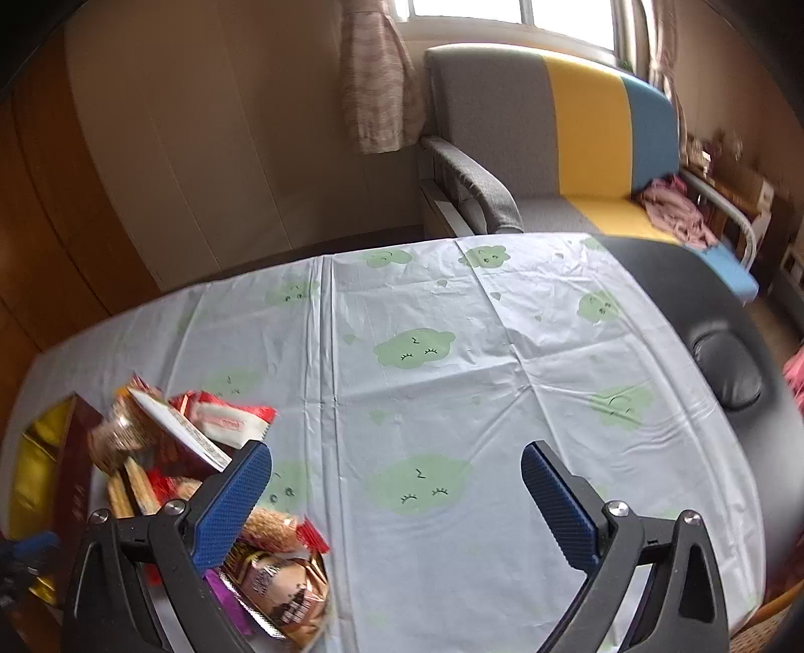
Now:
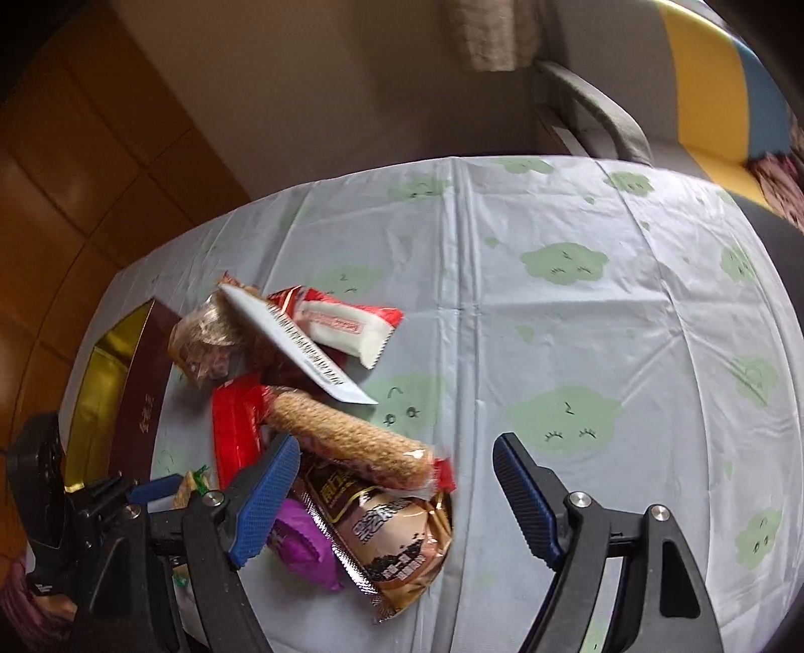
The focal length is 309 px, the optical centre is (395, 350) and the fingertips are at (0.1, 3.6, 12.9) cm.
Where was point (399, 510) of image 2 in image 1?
[282, 567]
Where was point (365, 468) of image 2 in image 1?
[249, 537]
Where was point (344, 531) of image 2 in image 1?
[247, 589]
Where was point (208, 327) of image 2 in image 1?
[121, 435]
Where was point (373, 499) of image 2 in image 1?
[262, 560]
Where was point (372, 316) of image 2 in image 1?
[250, 415]
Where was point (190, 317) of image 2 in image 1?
[106, 426]
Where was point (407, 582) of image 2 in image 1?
[303, 625]
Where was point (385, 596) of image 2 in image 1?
[291, 639]
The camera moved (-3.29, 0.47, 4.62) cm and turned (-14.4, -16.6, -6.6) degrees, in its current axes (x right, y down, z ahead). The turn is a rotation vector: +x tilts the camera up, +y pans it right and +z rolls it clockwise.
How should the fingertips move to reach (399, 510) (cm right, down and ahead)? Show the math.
Match in image 1: (282, 567)
Lens distortion: too large to triangulate
Depth by eye ≈ 13.3 cm
Right of the camera ≈ 0.2 cm
Down from the camera ≈ 7.6 cm
Offset = (right, down, depth) - fingertips = (0.2, 7.6, 13.3) - (0.1, 3.6, 12.9) = (0.1, 4.0, 0.4) cm
Is that point where the fingertips would close? no
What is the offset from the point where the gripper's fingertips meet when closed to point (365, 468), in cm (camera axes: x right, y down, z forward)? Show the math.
Match in image 1: (249, 537)
Lens distortion: too large to triangulate
Depth by eye ≈ 14.0 cm
Right of the camera ≈ -1.4 cm
Down from the camera ≈ 5.6 cm
Offset = (right, down, depth) - fingertips = (-1.4, 5.6, 14.0) - (0.1, 3.6, 12.9) = (-1.5, 2.0, 1.1) cm
Is that point where the fingertips would close? no
